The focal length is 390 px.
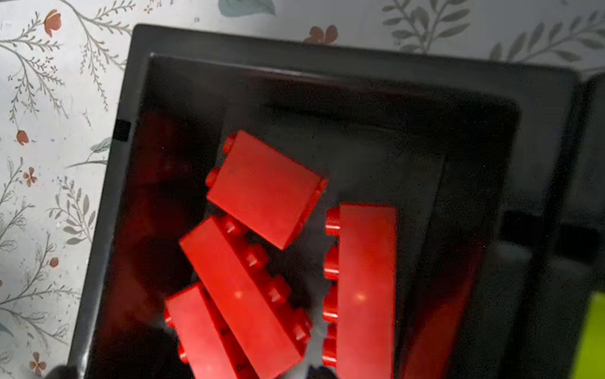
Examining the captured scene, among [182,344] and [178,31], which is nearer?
[178,31]

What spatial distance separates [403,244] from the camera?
18.1 cm

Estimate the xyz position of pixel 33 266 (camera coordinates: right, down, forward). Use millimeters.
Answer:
(-171, 47, 214)

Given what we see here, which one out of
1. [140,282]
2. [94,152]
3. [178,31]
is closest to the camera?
[178,31]

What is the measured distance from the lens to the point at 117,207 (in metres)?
0.120

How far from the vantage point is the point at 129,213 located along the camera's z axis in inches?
4.97

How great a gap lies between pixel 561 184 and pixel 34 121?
25.4 centimetres

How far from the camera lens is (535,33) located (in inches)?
6.92

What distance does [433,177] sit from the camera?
178 millimetres

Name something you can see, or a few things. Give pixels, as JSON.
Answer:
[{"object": "black container", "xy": [257, 45]}]

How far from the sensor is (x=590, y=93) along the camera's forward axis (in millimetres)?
102

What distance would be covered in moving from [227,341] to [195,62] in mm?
107

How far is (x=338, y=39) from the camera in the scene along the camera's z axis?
0.186 meters

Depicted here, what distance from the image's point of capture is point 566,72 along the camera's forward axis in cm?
10.2

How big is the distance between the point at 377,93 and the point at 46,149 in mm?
204

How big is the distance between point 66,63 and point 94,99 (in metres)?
0.032

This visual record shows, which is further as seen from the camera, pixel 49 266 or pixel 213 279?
pixel 49 266

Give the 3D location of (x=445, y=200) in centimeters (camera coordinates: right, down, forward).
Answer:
(5.2, 0.3, 17.1)
